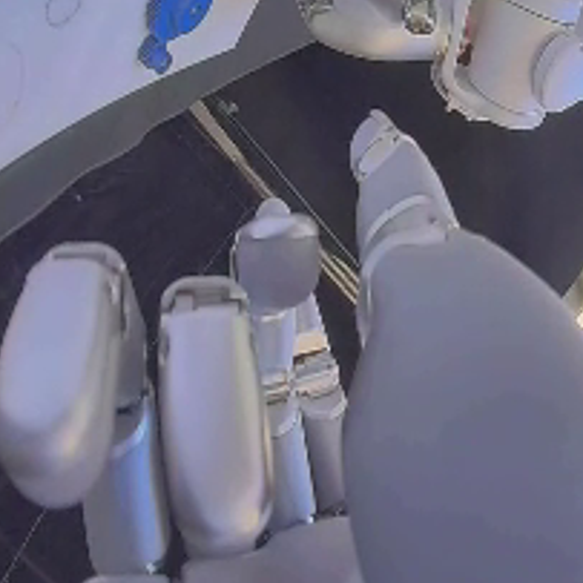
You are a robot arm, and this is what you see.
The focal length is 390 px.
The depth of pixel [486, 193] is 108 cm.
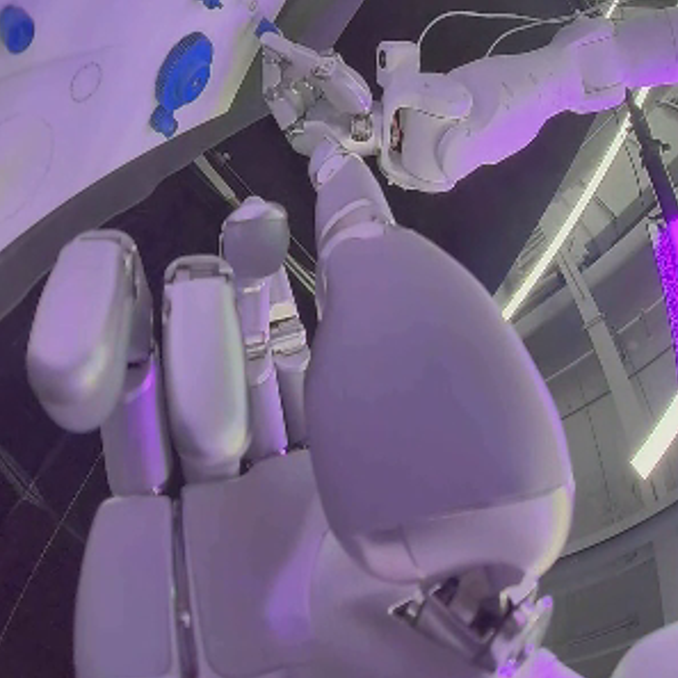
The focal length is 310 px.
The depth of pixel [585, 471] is 217 cm.
